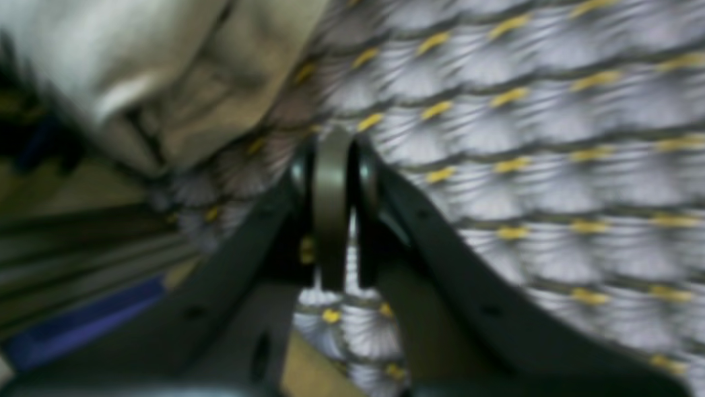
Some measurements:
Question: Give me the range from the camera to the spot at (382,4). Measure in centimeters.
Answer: 15.6 cm

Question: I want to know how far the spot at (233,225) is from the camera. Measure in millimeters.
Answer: 183 mm

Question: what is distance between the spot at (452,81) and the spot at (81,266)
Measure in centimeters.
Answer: 29.7 cm

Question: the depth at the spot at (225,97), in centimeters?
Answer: 16.3 cm

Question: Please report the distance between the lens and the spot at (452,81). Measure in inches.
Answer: 6.1 in

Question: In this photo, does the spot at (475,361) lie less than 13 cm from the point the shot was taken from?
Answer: Yes

